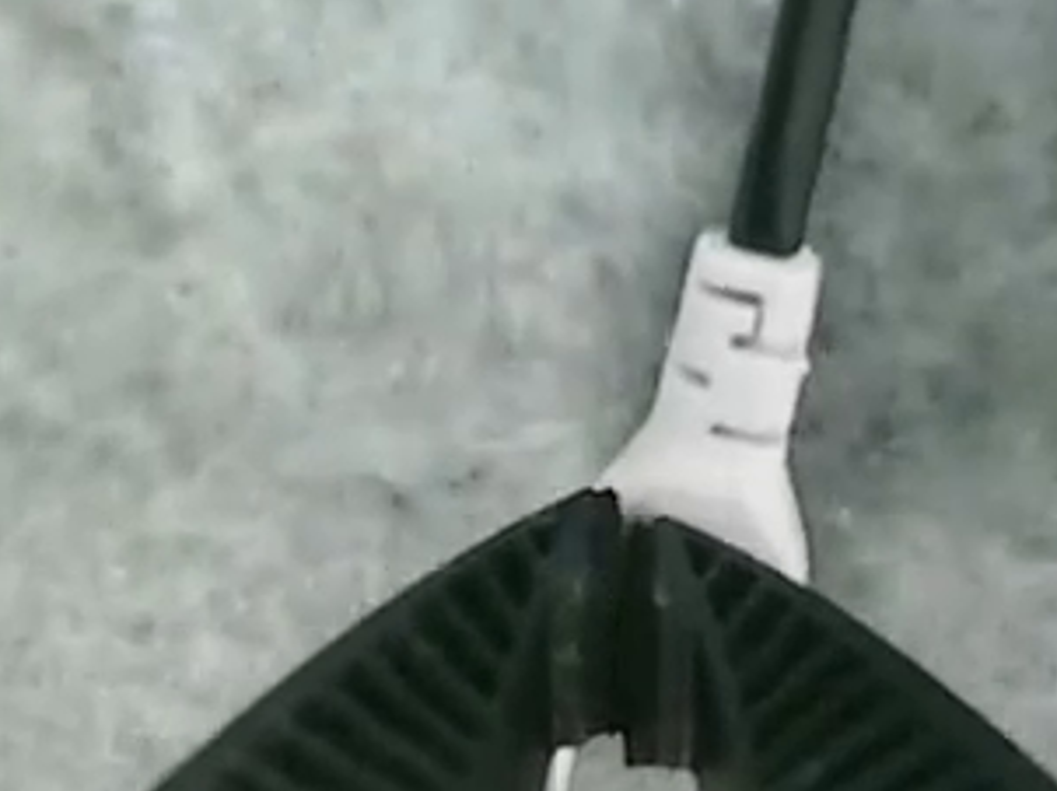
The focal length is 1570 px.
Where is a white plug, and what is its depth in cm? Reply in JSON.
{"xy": [733, 376], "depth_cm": 11.8}
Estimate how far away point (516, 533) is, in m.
0.12
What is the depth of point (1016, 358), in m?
0.12
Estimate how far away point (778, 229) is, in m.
0.11
